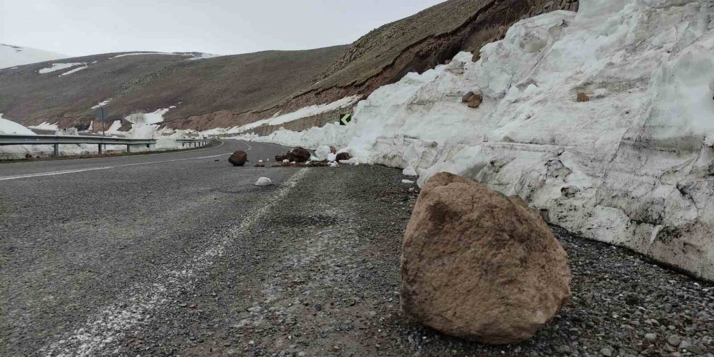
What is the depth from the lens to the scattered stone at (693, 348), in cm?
169.4
